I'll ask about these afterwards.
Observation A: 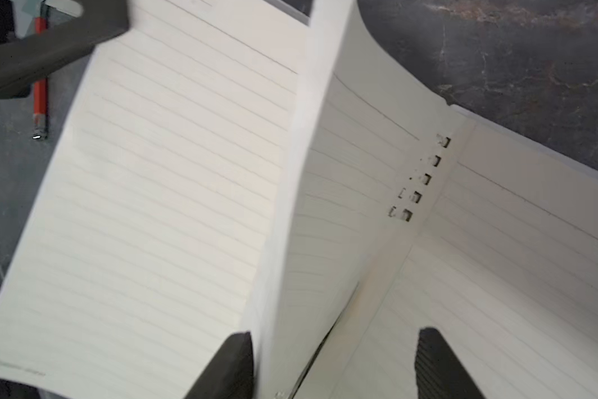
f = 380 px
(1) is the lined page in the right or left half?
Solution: Left
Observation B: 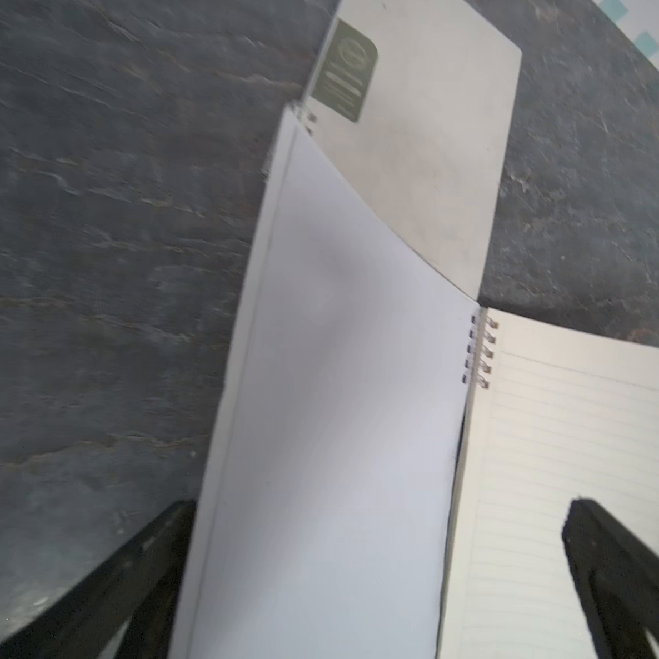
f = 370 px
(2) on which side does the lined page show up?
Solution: Right
